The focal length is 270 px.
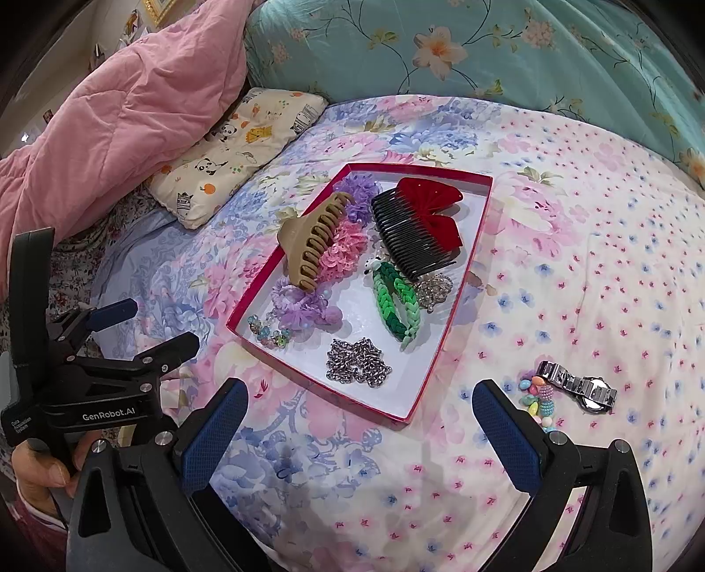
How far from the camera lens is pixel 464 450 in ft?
0.584

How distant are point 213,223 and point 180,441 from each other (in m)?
0.485

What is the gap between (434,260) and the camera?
8.84 inches

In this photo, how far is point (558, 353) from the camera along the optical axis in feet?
0.631

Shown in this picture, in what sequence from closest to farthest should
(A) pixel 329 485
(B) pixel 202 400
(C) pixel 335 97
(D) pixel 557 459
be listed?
(D) pixel 557 459 < (A) pixel 329 485 < (B) pixel 202 400 < (C) pixel 335 97

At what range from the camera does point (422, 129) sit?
413 millimetres

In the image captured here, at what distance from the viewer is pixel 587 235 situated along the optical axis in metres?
0.237

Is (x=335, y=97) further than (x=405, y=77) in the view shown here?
Yes

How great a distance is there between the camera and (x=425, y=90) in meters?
0.406

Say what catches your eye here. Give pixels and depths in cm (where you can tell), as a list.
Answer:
- red bow [443, 232]: 26.6 cm
- green braided band [395, 304]
- red-rimmed white tray [416, 367]: 22.3 cm
- pastel bead bracelet [538, 403]
- pink quilt [132, 119]
- teal floral cover [485, 49]

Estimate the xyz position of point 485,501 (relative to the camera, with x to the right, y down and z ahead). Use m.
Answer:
(0.099, 0.155, 0.150)

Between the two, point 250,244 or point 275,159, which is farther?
point 275,159

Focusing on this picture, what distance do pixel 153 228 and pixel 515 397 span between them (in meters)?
0.704

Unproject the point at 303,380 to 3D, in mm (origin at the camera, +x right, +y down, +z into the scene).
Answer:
(-51, 73, 241)

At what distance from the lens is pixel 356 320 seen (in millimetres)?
262

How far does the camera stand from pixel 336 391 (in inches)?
8.67

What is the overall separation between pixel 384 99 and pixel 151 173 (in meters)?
0.522

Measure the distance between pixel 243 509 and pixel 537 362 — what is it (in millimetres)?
298
